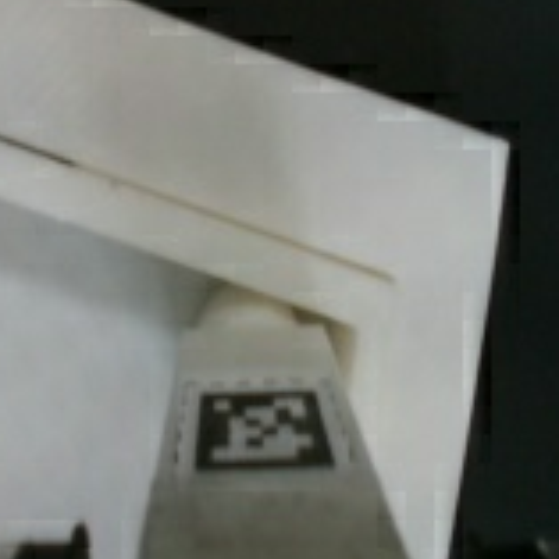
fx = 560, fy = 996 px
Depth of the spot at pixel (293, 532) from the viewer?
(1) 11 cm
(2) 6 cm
2
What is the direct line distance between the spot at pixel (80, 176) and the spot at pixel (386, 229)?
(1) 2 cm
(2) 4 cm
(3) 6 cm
3
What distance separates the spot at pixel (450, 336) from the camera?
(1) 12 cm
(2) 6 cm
1
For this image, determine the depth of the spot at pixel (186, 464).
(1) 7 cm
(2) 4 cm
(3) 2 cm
1
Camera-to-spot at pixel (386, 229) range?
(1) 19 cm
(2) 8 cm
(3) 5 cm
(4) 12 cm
4
